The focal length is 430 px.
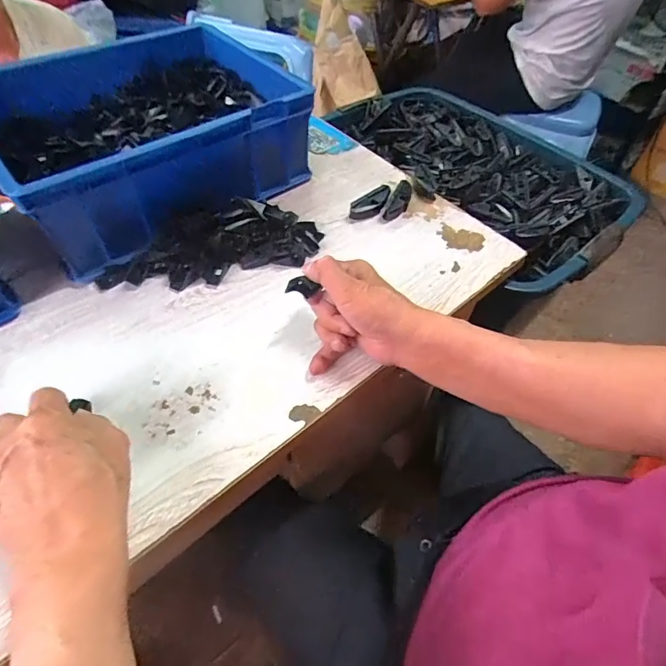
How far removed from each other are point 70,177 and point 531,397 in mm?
449

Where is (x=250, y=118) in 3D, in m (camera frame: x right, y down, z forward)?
(-0.092, -0.242, 0.475)

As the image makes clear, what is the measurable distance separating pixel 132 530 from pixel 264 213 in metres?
0.348

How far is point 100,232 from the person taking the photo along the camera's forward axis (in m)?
0.456

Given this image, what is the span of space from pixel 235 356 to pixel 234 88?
1.288 feet

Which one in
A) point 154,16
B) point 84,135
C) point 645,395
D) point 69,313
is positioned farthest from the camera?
point 154,16

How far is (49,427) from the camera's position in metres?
0.306

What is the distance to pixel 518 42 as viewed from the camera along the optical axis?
4.017ft

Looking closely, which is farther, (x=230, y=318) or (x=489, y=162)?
(x=489, y=162)

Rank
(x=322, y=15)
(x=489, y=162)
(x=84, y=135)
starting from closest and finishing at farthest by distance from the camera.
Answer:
(x=84, y=135) → (x=489, y=162) → (x=322, y=15)

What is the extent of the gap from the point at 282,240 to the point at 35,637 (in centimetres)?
38.1

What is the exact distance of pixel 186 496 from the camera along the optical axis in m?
0.360

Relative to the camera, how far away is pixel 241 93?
583mm

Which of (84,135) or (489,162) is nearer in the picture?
(84,135)

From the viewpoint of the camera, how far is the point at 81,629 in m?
0.260

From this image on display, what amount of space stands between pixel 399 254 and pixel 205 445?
296 mm

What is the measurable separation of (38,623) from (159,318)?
26.8 cm

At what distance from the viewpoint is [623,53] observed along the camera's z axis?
1.540 m

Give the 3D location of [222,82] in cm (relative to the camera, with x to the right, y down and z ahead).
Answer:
(-15.4, -35.2, 58.8)

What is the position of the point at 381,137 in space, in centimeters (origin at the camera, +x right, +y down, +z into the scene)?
(9.4, -37.4, 79.2)

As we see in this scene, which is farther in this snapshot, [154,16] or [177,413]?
[154,16]

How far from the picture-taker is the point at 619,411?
324 mm

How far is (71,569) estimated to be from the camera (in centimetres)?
27.4
